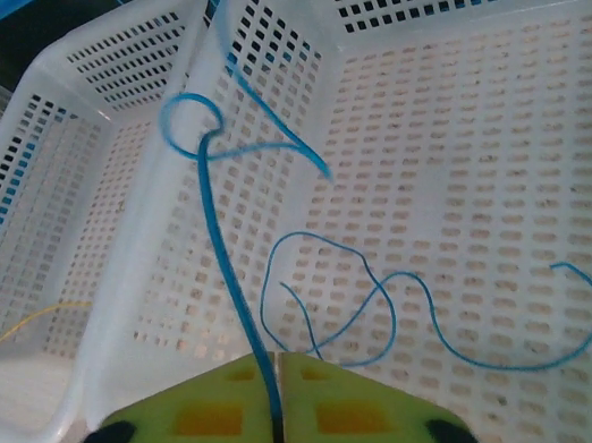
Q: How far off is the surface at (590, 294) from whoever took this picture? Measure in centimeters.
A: 22.0 cm
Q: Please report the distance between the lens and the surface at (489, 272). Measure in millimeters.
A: 246 mm
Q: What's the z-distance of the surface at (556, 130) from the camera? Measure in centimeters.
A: 25.8 cm
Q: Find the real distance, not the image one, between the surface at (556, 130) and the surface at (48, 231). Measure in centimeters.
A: 45.3 cm
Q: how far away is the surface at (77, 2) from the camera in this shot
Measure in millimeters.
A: 425 mm
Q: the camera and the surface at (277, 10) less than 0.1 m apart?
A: No
